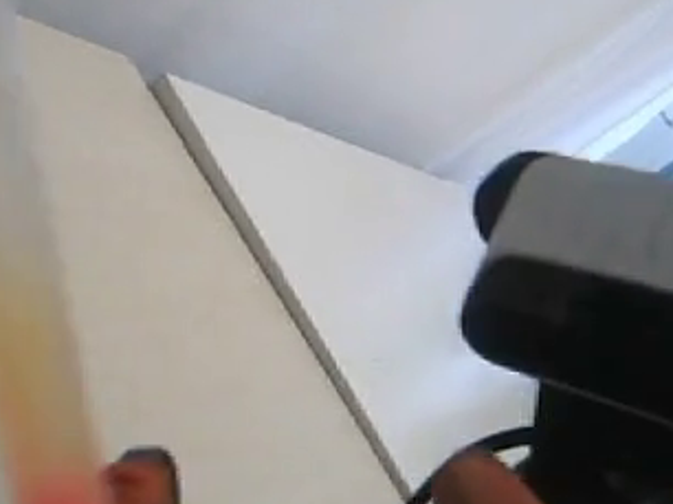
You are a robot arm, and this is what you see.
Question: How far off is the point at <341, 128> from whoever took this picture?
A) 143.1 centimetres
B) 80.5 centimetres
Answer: A)

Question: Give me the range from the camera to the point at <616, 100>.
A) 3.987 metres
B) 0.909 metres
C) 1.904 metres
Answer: C)

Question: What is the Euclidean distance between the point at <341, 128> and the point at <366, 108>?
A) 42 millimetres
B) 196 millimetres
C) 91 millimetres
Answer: A)

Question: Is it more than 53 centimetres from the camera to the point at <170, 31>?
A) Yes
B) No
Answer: A)

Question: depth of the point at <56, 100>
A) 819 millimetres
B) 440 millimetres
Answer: A)

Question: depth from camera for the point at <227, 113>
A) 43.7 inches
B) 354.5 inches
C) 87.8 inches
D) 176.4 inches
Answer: A)

